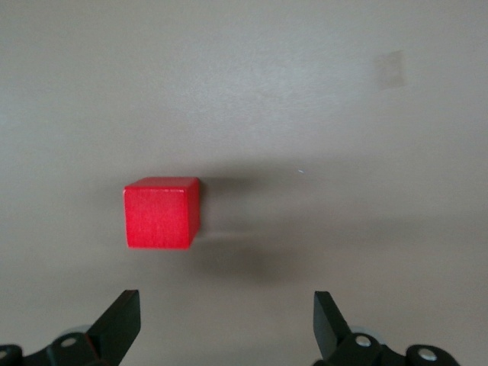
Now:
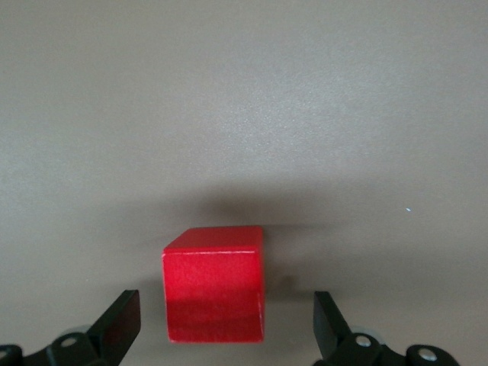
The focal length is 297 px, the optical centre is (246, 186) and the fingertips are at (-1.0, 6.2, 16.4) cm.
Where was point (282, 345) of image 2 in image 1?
[211, 262]
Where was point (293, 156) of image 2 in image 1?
[222, 129]
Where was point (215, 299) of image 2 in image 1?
[158, 220]
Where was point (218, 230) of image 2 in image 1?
[166, 178]
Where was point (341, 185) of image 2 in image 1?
[255, 151]
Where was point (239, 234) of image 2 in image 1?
[179, 180]
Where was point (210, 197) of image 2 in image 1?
[162, 155]
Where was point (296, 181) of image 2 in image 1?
[224, 146]
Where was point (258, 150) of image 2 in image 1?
[197, 123]
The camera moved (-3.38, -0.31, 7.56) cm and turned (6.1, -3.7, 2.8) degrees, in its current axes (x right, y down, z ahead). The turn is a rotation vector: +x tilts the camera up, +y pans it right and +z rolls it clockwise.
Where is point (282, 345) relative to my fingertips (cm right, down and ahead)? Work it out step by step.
Same point in image 1: (211, 262)
Lens distortion: small
Corrected for the turn = (211, 262) rotated by (-6.1, 3.7, -2.8) degrees = (234, 297)
Shift in x = 234 - 282 = -48 px
Pixels from centre = 234 - 246 = -12 px
Depth = (focal length * move right - pixels from centre * move ahead) / shift = (297 * (-3.38) - (-12) * 7.56) / (-48) = (-1003.86 - (-90.72)) / (-48) = -913.14 / (-48) = 19.0 cm
Right of the camera = (x - centre x) * depth / focal length = (282 - 246) * 19.0 / 297 = 2.3 cm
Down from the camera = (y - centre y) * depth / focal length = (345 - 186) * 19.0 / 297 = 10.2 cm
Offset = (right, down, depth) - fingertips = (2.3, 10.2, 19.0) - (-1.0, 6.2, 16.4) = (3.3, 4.0, 2.6) cm
Between the fingers? no
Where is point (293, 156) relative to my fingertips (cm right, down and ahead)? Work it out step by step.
Same point in image 1: (222, 129)
Lens distortion: small
Corrected for the turn = (222, 129) rotated by (-6.1, 3.7, -2.8) degrees = (240, 162)
Shift in x = 240 - 293 = -53 px
Pixels from centre = 240 - 246 = -6 px
Depth = (focal length * move right - pixels from centre * move ahead) / shift = (297 * (-3.38) - (-6) * 7.56) / (-53) = (-1003.86 - (-45.36)) / (-53) = -958.5 / (-53) = 18.1 cm
Right of the camera = (x - centre x) * depth / focal length = (293 - 246) * 18.1 / 297 = 2.9 cm
Down from the camera = (y - centre y) * depth / focal length = (156 - 186) * 18.1 / 297 = -1.8 cm
Offset = (right, down, depth) - fingertips = (2.9, -1.8, 18.1) - (-1.0, 6.2, 16.4) = (3.9, -8.0, 1.7) cm
Between the fingers? no
